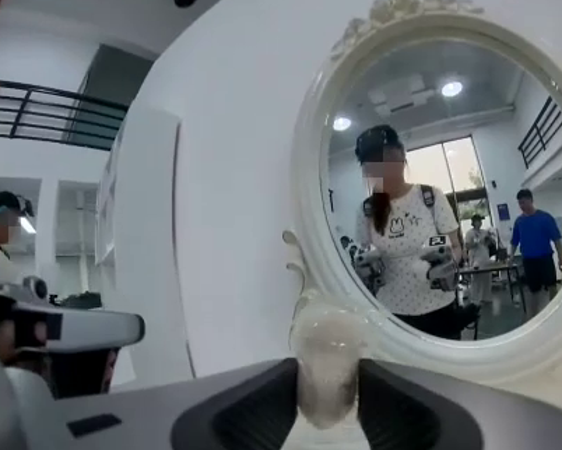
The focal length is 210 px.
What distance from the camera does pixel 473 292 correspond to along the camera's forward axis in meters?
0.213

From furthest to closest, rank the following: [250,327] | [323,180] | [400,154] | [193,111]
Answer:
[193,111], [250,327], [323,180], [400,154]

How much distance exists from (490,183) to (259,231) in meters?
0.479

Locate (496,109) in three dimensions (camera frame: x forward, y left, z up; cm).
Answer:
(20.8, -31.7, 19.7)

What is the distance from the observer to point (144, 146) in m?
0.896

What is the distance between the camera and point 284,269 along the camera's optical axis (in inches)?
18.49

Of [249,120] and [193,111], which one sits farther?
[193,111]

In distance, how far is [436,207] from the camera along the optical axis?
0.873 feet

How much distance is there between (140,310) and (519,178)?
111.9 cm

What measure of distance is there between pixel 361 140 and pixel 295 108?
0.210m

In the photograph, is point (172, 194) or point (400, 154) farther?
point (172, 194)

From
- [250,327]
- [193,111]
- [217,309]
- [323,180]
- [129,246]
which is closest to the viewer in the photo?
[323,180]

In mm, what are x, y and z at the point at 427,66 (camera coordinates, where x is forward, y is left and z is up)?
(283, -240, 298)

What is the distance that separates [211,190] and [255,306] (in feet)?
1.336

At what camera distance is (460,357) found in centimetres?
19.1

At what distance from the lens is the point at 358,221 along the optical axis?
13.38 inches

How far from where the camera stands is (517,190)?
18.6cm

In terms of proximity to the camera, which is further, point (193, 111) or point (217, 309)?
point (193, 111)

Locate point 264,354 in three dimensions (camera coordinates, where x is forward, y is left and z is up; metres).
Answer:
(0.501, 0.054, -0.336)

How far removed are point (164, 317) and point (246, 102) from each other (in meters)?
0.848

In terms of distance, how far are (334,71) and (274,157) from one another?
230 mm

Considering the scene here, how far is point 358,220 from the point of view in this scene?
1.116ft

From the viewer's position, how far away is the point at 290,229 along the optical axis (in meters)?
0.390
